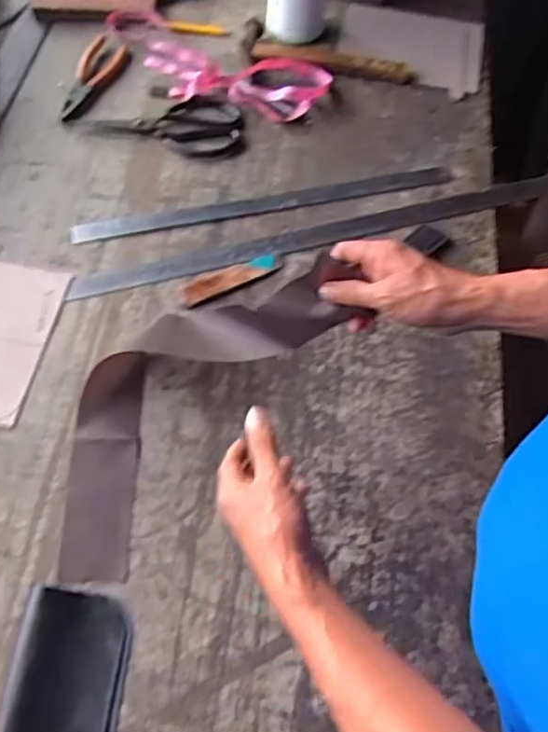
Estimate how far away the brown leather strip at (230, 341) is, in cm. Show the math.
Edges: (344, 264), (57, 580)
Physical size ≈ 42.1 cm
Size in the image = √((344 - 57)² + (580 - 264)²) = 427 px
Focal length ≈ 670 px
Distance = focal length · physical size / size in the image = 670 · 42.1 / 427 = 66.1 cm
